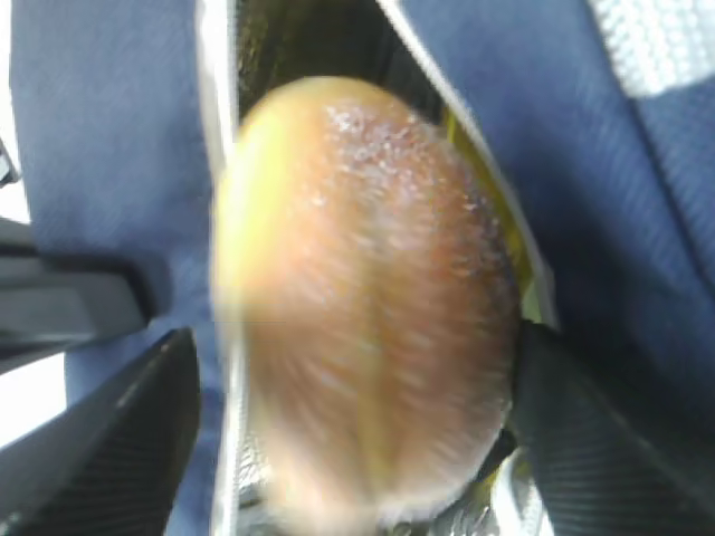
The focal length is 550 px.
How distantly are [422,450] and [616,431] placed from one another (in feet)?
0.125

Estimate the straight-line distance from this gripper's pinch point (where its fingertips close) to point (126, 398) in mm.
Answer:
49

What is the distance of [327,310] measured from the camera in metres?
0.099

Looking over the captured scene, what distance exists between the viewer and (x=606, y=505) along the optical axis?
0.081 m

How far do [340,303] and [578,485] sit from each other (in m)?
0.050

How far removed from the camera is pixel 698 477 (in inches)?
2.59

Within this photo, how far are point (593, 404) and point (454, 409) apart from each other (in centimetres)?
2.8

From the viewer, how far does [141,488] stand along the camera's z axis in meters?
0.092

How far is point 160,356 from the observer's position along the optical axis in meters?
0.100

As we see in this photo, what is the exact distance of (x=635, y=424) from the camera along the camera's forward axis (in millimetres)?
79

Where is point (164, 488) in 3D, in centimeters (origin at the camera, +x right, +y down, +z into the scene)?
(-3.6, 4.4, 10.2)

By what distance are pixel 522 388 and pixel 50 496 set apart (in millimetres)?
85

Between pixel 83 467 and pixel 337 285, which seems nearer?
pixel 83 467

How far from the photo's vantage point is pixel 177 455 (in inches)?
4.20

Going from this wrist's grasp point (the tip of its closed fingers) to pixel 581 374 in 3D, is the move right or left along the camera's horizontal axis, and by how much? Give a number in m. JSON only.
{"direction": "right", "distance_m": 0.038}

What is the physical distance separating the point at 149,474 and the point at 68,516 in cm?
2.7

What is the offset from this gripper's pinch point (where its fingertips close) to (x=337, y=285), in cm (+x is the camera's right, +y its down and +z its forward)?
(-0.3, -1.9, -2.2)

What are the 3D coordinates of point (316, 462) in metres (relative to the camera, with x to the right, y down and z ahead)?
(-0.008, 0.040, 0.103)

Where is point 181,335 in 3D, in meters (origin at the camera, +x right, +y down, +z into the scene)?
(-0.036, 0.018, 0.111)

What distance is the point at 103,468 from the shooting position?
0.078 meters

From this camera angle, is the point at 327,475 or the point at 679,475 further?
the point at 327,475

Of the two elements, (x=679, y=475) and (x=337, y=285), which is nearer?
(x=679, y=475)

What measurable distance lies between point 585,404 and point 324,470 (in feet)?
0.158

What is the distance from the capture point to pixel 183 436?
0.362 ft
